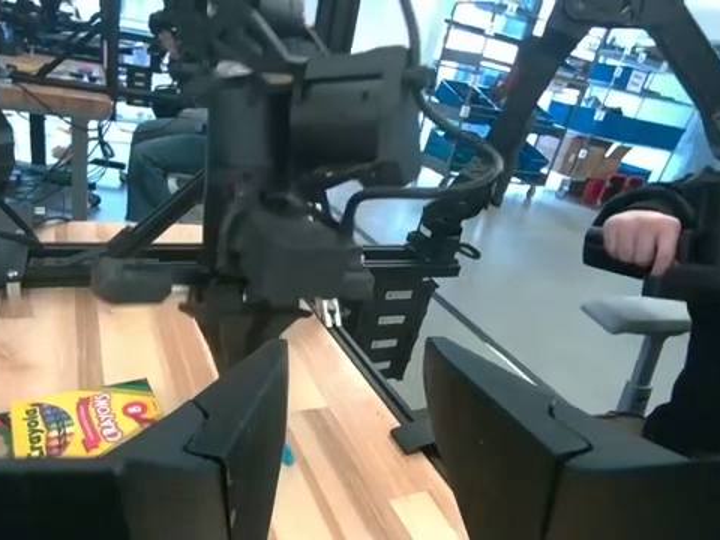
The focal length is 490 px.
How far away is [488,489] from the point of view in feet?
0.257

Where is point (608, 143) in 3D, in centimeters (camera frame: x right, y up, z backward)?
(251.1, 128.8, -515.6)

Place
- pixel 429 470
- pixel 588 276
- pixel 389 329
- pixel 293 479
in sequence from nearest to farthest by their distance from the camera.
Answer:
pixel 293 479
pixel 429 470
pixel 389 329
pixel 588 276

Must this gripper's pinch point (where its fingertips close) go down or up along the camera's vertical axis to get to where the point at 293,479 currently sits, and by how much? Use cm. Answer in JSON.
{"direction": "down", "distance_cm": 13.0}

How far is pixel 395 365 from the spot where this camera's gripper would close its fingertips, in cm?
68.1

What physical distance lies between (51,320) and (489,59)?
4654mm

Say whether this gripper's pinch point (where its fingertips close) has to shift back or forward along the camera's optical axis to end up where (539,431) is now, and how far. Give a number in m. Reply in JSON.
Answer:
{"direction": "back", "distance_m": 0.043}

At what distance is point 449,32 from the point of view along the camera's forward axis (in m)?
4.320

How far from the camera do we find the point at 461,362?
92 mm

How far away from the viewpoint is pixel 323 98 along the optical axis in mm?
264

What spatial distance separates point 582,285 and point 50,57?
10.949 ft

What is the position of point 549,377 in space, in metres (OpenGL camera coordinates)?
(0.837, -0.478, -2.224)

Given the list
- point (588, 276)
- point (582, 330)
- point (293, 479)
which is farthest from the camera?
point (588, 276)

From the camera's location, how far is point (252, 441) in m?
0.068

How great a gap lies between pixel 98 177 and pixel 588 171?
183.78 inches

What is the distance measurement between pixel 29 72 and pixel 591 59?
484.9 centimetres

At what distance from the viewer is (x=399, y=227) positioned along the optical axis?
3438 millimetres

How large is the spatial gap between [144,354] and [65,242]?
220mm

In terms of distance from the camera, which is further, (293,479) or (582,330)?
(582,330)

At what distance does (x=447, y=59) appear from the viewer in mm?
4407

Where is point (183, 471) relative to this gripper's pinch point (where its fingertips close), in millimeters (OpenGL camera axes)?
(-16, 2, 67)

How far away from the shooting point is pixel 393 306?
721mm

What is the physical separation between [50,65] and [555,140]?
4652 millimetres

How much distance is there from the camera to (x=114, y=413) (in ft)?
1.117

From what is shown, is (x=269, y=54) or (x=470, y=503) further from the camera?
(x=269, y=54)

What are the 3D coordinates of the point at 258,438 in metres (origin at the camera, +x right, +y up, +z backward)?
(-0.015, -0.025, -0.071)

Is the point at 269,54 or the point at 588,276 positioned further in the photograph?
the point at 588,276
